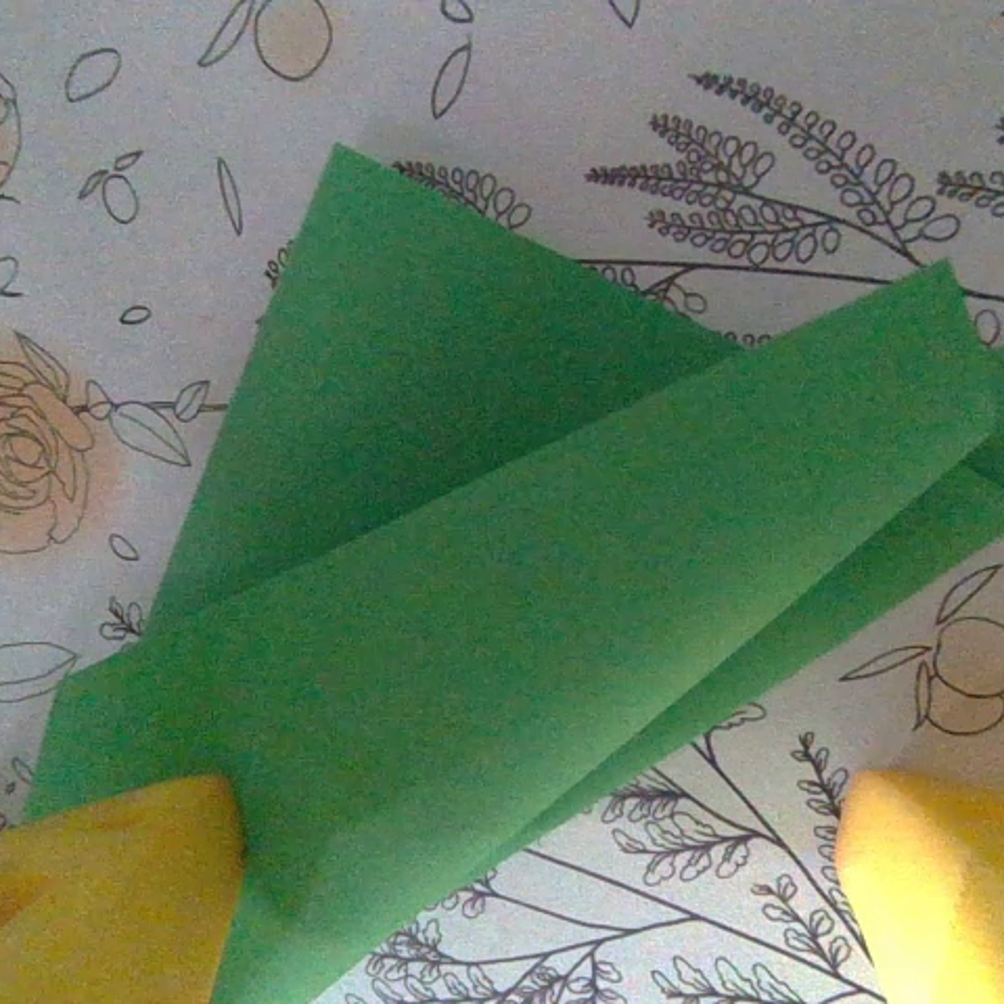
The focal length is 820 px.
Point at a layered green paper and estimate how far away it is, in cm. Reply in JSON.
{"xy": [515, 528], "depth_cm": 8.2}
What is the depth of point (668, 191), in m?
0.083
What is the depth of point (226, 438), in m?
0.098
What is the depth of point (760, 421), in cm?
7.4
